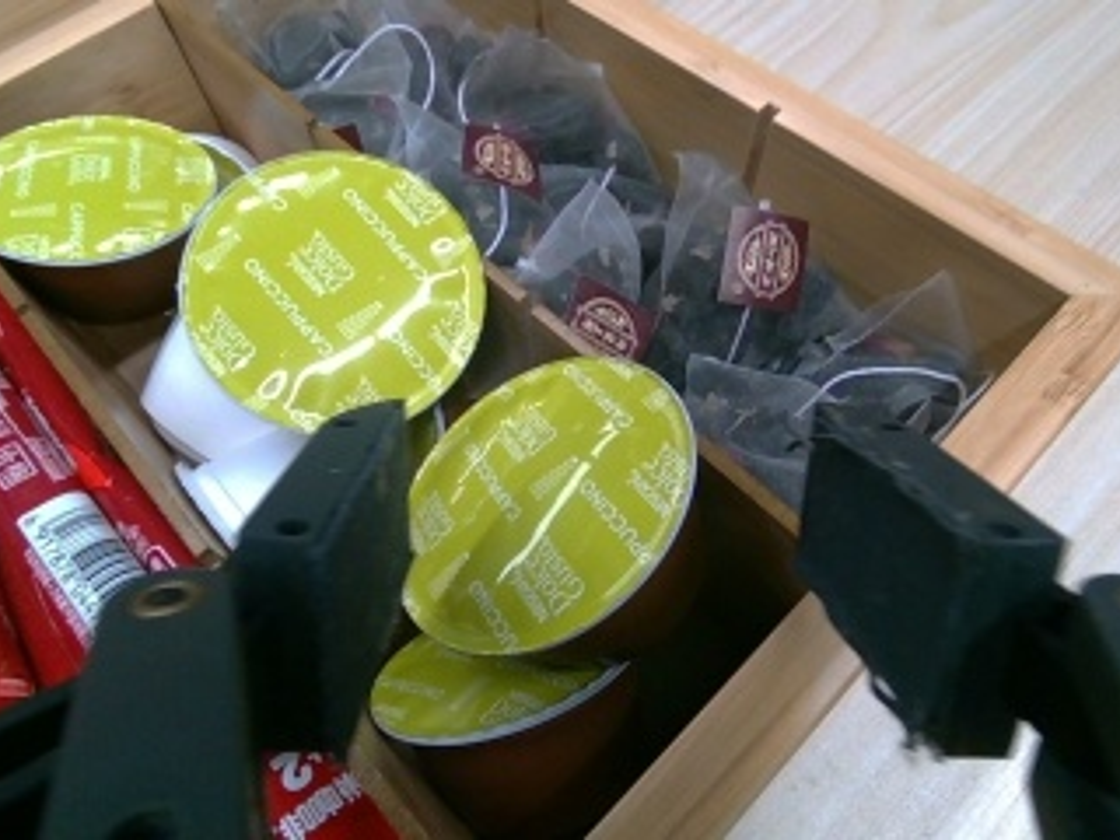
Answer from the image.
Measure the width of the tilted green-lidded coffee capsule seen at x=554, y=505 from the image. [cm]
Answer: 5.2 centimeters
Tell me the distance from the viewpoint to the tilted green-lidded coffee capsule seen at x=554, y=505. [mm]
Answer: 113 millimeters
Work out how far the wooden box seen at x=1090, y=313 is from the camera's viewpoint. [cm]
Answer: 12.9 centimeters
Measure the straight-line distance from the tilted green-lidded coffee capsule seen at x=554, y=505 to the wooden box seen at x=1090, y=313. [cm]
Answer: 9.9 centimeters
